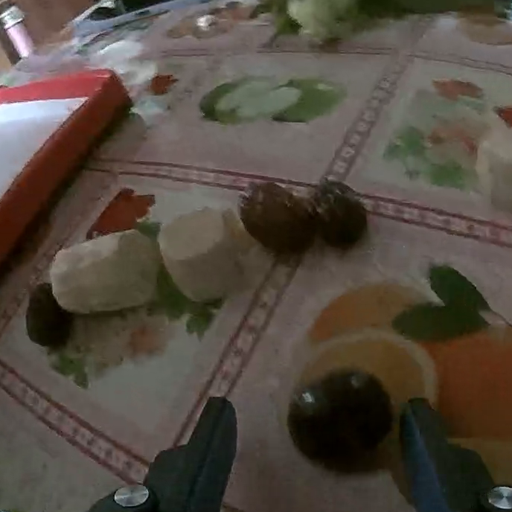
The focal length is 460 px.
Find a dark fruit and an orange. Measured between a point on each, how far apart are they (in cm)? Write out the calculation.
Dark fruit: at (338, 418), depth ≈ 11.0 cm
Orange: at (507, 385), depth ≈ 12.4 cm
Offset across the image ≈ 5.1 cm
Depth offset = 12.4 − 11.0 = 1.4 cm
Distance = √(offset across the image² + depth offset²) = √(5.1² + 1.4²) = 5.3 cm
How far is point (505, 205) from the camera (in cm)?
15.8
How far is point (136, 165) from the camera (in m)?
0.218
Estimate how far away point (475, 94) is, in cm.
20.0
